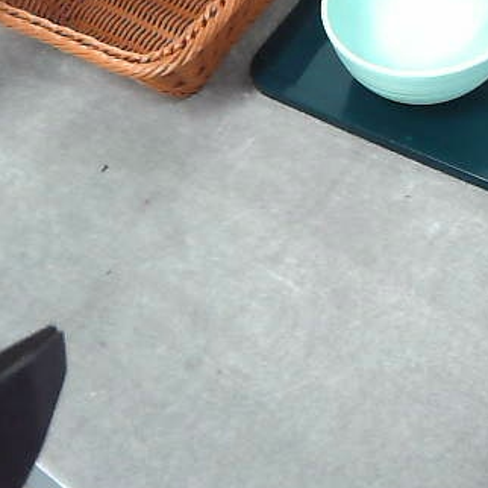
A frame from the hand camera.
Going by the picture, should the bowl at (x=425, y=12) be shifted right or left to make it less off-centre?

Left

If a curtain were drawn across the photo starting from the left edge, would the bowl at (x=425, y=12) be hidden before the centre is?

No

